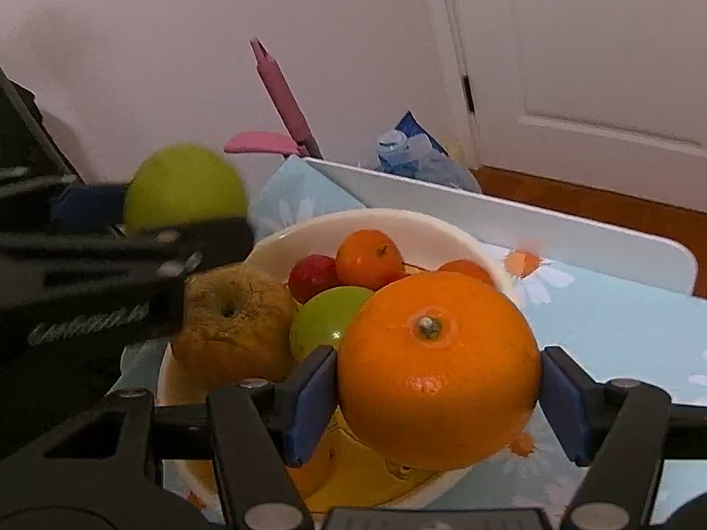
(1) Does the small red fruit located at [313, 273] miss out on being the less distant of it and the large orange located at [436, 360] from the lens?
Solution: yes
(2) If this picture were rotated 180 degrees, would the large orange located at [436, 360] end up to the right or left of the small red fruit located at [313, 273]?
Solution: left
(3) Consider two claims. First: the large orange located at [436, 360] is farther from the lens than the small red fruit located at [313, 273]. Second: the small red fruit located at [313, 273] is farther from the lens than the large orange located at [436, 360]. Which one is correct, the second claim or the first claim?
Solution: the second claim
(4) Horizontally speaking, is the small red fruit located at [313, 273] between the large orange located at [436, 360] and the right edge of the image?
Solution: no
